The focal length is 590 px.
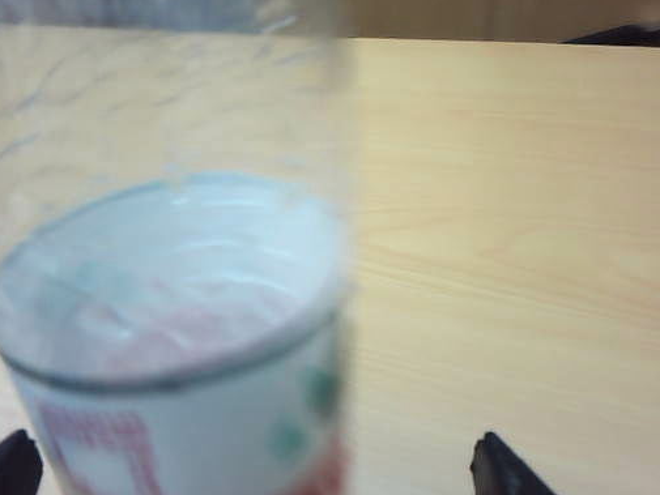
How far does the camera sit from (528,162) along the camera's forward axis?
0.403 metres

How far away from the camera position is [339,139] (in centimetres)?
45.2

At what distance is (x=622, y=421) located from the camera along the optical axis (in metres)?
0.227

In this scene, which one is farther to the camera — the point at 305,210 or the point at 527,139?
the point at 527,139

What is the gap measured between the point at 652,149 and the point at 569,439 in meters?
0.269

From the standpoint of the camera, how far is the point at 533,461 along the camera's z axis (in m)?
0.214

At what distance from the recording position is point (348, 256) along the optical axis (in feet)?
1.054

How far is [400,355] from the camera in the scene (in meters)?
0.259

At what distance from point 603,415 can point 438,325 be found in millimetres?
74

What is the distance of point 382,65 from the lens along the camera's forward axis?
596 millimetres

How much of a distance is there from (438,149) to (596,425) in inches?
9.61

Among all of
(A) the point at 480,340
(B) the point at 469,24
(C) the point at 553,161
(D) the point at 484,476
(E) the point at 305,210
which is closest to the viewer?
(D) the point at 484,476

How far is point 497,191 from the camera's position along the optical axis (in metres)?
0.372

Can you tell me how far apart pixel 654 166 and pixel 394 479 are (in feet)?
0.953

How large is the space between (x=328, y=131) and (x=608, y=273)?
23.9 cm

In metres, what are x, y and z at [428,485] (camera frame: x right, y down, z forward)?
(0.033, 0.081, 0.209)

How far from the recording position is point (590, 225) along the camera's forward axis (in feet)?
1.104

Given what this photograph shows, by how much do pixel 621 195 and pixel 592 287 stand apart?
100 millimetres

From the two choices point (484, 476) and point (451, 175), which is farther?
point (451, 175)

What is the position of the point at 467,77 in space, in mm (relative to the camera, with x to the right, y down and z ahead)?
(128, -158, 552)

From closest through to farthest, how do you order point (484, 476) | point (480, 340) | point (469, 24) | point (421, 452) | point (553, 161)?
point (484, 476) → point (421, 452) → point (480, 340) → point (553, 161) → point (469, 24)

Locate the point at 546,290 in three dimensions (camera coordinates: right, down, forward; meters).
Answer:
(0.104, 0.021, 0.291)

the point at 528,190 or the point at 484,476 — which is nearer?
the point at 484,476
